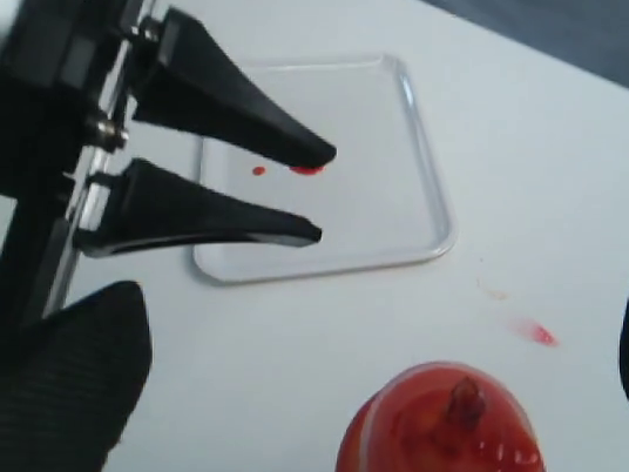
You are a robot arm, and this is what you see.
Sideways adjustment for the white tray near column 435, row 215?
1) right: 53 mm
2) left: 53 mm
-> 1)
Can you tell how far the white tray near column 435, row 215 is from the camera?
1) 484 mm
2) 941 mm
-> 1)
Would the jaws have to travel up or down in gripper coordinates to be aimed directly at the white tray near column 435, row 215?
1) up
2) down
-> 2)
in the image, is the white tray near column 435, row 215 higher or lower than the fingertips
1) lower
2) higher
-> 2)
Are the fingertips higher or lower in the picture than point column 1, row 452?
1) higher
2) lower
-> 1)
